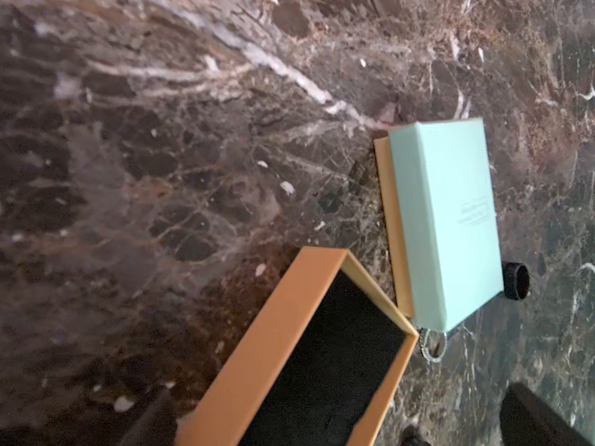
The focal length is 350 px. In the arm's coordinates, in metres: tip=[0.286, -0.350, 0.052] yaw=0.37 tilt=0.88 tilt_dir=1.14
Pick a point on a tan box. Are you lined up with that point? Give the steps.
Tan box: pixel (210, 435)
Going straight down, the gripper lands at: (304, 386)
Offset right in the image: about -0.026 m
Offset up in the image: about -0.007 m
Image right, in the arm's axes = (cos(yaw), sin(yaw)) = (cos(0.37), sin(0.37)) = (0.932, 0.362)
Image up, in the arm's axes = (-sin(yaw), cos(yaw)) = (-0.362, 0.932)
Move = offset right * image right + offset up * image up = -0.026 * (0.932, 0.362) + (-0.007) * (-0.362, 0.932) = (-0.022, -0.016) m
Target = tip + move = (0.286, -0.350) + (-0.022, -0.016) = (0.264, -0.366) m
Length of the move = sqrt((-0.022)^2 + (-0.016)^2) = 0.027 m
Lined up (within 0.02 m)? 0.027 >= 0.02, so no
